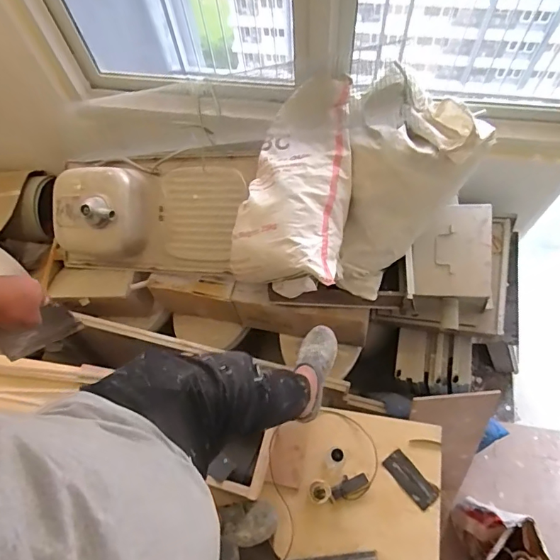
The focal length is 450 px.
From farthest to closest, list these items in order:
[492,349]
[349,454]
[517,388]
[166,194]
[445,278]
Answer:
[517,388] > [492,349] > [166,194] > [445,278] > [349,454]

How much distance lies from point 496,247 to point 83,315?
153.0 centimetres

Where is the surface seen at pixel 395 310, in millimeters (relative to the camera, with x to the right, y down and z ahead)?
(396, 103, 1535)

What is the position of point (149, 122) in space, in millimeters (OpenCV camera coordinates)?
(-480, -579, 1648)

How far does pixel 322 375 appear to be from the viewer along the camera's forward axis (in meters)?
1.174

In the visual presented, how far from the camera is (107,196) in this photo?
5.232 feet

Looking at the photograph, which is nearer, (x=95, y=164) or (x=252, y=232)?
(x=252, y=232)

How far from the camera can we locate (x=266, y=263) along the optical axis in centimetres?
130.2

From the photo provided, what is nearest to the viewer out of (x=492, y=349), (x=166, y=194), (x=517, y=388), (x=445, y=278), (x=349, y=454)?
(x=349, y=454)

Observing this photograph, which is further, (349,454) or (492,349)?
(492,349)

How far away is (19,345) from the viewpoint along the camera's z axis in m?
0.672

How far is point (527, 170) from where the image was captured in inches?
60.53

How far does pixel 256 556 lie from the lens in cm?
116.7

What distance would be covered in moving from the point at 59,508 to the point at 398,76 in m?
1.370

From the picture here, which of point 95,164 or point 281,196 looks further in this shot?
point 95,164

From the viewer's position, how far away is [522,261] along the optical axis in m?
2.612

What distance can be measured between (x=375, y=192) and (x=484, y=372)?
1.175 metres

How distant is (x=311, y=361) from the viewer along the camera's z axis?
1177 millimetres

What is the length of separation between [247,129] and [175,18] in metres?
1.344

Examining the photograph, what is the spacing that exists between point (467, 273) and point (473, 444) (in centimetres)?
67.2

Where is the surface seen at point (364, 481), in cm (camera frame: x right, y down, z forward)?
(22.7, 54.0, 119.6)

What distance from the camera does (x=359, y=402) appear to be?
62.87 inches

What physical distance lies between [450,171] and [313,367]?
2.208 feet
